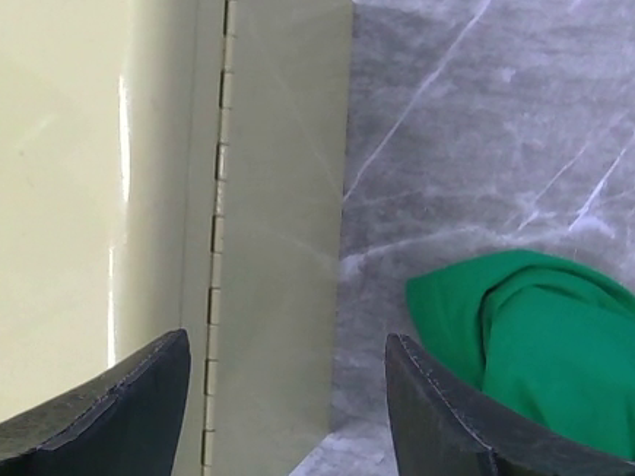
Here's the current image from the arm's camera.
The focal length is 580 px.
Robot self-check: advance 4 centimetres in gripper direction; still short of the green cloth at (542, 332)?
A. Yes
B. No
A. Yes

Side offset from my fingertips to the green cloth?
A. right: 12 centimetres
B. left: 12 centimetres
A. right: 12 centimetres

